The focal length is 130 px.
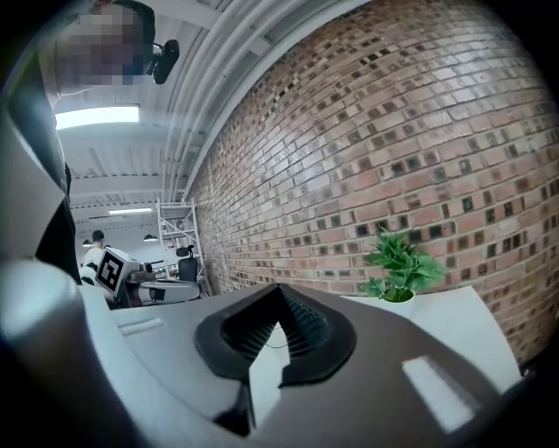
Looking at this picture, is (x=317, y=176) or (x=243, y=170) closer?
(x=317, y=176)

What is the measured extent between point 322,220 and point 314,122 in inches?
19.07

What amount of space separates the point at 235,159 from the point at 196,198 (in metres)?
1.464

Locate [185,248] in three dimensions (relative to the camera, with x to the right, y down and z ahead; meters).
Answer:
(-1.224, 0.355, 1.475)

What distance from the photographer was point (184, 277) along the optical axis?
4.629 ft

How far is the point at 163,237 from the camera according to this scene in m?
1.654

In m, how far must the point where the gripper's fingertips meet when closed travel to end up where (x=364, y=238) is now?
0.488

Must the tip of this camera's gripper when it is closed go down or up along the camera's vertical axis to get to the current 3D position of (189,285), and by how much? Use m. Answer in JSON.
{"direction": "down", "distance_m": 0.057}

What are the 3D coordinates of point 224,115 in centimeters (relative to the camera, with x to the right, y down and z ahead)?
(-61.8, -117.9, 117.8)

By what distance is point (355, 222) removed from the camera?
1.585ft

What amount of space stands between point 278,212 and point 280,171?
236 mm

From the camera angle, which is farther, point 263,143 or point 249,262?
point 249,262

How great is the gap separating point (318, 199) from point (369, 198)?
0.220 m

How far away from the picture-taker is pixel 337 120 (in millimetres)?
471

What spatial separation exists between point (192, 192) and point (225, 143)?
5.122 ft

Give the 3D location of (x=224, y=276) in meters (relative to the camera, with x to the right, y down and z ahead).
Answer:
(-0.675, 0.666, 1.447)

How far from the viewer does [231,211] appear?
114.4cm

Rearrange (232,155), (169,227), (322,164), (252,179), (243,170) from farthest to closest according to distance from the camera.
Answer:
(169,227)
(232,155)
(243,170)
(252,179)
(322,164)

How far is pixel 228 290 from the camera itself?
4.685 feet

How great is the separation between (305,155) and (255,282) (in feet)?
3.158

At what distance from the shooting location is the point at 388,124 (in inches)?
13.44

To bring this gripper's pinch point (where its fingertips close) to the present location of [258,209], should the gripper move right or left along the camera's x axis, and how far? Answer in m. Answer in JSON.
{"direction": "left", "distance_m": 0.143}

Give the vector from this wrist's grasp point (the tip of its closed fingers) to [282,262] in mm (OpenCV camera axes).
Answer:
(21, 202, 666)

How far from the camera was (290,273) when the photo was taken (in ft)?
2.427

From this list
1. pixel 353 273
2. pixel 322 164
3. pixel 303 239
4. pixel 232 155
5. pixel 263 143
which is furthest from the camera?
pixel 232 155

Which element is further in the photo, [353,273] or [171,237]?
[171,237]

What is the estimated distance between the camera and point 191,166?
224.4 centimetres
